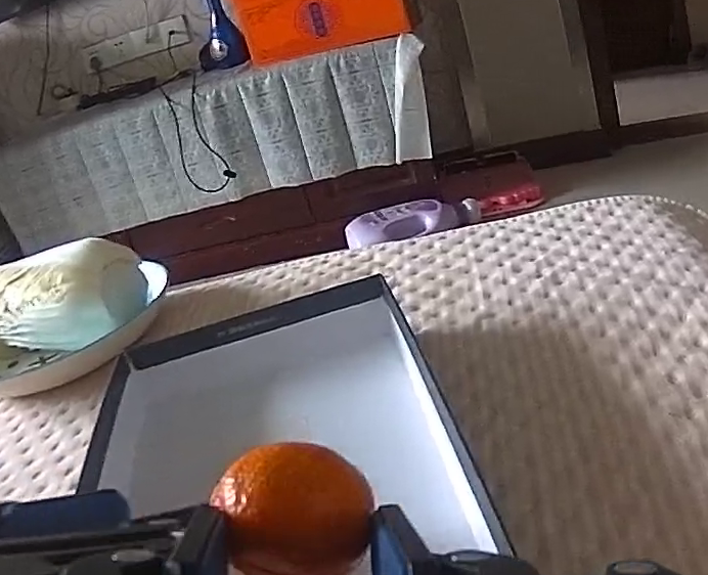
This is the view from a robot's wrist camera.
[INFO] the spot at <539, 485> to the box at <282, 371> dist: 196 millimetres.
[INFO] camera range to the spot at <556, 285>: 494 millimetres.
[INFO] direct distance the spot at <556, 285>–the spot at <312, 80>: 1387 millimetres.
